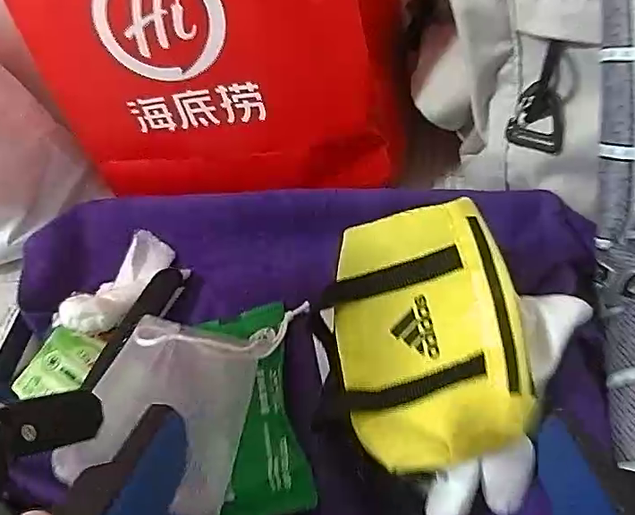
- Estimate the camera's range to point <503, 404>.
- Around 7.2 in
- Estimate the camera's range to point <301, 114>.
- Around 12.4 in
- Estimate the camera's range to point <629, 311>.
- Around 8.9 in
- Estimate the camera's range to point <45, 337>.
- Around 12.9 in
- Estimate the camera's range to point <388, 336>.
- Around 8.7 in
